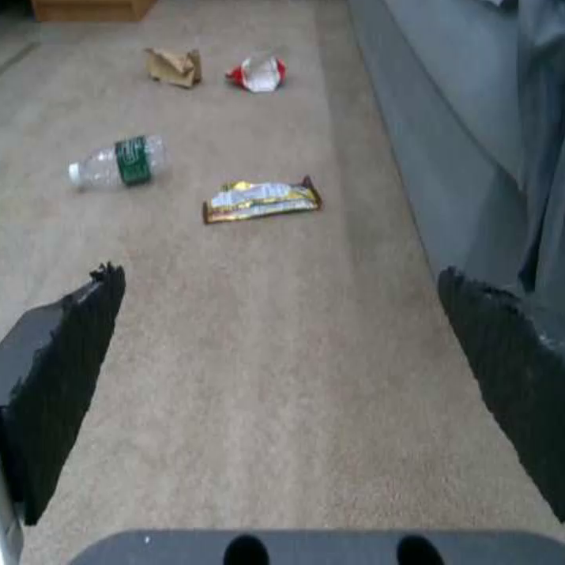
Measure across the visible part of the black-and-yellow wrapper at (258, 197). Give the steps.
Real span ~ 20.5 cm
Endpoints: (203, 205), (315, 190)
Apparent span = sqrt((315 - 203)**2 + (205 - 190)**2) = 113 px
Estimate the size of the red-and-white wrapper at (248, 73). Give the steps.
Real span ~ 15.6 cm
Endpoints: (226, 73), (284, 73)
Apparent span = 284 - 226 = 58 px
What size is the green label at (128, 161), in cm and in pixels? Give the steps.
Real span ~ 5.5 cm
Endpoints: (117, 163), (147, 158)
Apparent span = sqrt((147 - 117)**2 + (163 - 158)**2) = 30 px
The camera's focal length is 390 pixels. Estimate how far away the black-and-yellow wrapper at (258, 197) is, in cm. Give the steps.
Distance = focal length * real span / apparent span = 390 * 20.5 / 113 = 70.8 cm
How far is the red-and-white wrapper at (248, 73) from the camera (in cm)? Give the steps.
Distance = focal length * real span / apparent span = 390 * 15.6 / 58 = 104.9 cm
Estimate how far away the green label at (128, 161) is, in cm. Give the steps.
Distance = focal length * real span / apparent span = 390 * 5.5 / 30 = 71.5 cm
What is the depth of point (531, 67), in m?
0.327
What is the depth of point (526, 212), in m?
0.384
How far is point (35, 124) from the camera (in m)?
0.922
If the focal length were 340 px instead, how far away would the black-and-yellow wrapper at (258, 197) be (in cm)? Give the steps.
Distance = focal length * real span / apparent span = 340 * 20.5 / 113 = 61.7 cm
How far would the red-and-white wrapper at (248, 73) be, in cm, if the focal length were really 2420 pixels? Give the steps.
Distance = focal length * real span / apparent span = 2420 * 15.6 / 58 = 650.9 cm
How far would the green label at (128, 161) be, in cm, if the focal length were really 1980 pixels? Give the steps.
Distance = focal length * real span / apparent span = 1980 * 5.5 / 30 = 363.0 cm
